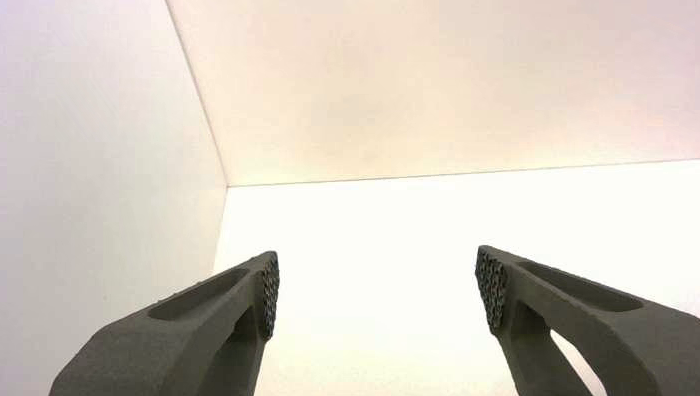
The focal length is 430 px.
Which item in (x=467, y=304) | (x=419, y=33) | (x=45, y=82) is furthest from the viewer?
(x=467, y=304)

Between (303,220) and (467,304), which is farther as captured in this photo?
(303,220)

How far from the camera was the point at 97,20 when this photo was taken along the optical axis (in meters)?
0.404

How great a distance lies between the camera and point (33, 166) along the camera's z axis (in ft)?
1.089

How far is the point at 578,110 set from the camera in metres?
0.676

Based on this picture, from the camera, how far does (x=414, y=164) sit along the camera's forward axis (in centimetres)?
76.1

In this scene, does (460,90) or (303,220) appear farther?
(303,220)

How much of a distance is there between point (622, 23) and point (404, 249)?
1.433 ft

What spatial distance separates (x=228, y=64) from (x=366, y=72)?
0.639 feet

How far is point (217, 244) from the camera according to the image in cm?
72.6

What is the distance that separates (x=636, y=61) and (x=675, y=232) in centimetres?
27.7

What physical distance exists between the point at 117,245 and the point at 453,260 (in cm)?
46.4

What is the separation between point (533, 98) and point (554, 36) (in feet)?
0.336

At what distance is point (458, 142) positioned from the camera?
2.374ft

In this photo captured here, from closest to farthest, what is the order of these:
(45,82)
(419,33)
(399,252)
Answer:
(45,82)
(419,33)
(399,252)

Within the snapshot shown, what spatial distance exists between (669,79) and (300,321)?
25.69 inches

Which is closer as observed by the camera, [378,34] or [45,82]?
[45,82]

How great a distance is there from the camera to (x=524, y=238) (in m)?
0.688

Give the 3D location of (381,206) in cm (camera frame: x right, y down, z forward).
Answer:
(5.5, 1.5, 74.9)

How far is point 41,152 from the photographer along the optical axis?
0.339 m

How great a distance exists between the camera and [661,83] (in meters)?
0.640

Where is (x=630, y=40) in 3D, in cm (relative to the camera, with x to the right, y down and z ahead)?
(38.5, -21.6, 58.4)

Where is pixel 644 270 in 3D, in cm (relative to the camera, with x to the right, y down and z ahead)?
(43.7, 10.8, 63.9)
